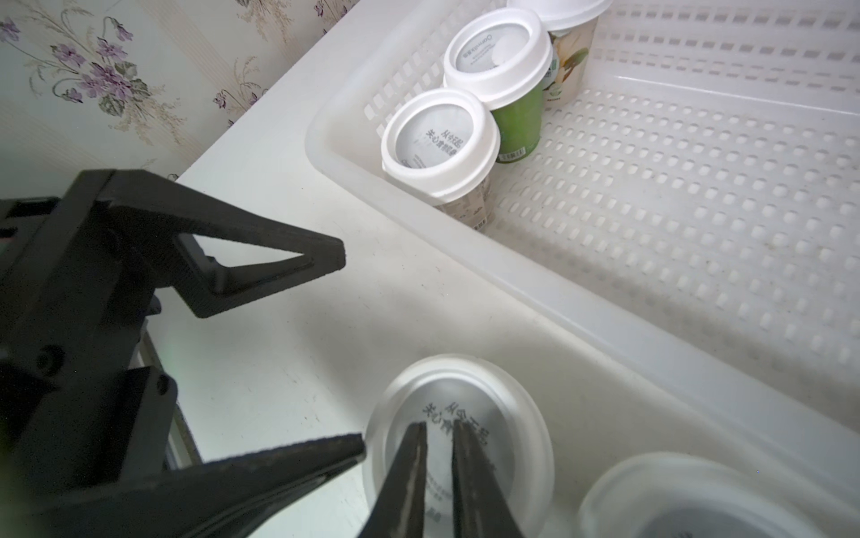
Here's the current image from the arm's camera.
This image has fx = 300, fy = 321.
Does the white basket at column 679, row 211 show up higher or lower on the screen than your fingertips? Higher.
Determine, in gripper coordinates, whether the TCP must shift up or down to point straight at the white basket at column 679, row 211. Up.
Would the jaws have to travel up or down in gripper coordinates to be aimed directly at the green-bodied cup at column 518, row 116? Up.
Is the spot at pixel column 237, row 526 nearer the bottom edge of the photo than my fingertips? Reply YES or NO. YES.
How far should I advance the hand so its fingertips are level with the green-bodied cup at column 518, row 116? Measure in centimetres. 17.3 centimetres.
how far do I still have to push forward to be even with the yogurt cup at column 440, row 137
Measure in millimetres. 138 millimetres.
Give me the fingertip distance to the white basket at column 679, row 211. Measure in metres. 0.209 metres.
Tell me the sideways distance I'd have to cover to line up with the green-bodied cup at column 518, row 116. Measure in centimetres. Right 5.9 centimetres.
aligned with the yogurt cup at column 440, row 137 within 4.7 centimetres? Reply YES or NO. NO.
